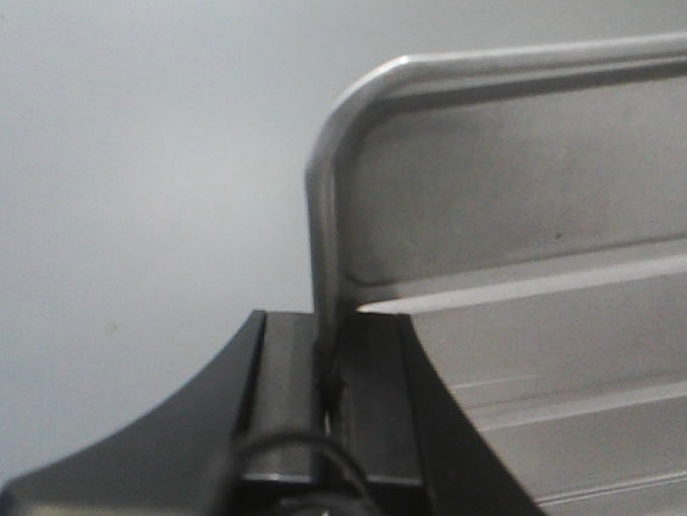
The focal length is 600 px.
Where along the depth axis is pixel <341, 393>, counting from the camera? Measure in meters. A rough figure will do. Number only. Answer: 0.09
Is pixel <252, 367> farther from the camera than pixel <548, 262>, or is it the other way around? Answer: pixel <548, 262>
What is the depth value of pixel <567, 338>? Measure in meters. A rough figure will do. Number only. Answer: 0.17
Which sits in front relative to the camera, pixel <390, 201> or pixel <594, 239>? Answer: pixel <390, 201>
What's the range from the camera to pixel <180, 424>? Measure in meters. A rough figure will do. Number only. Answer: 0.08
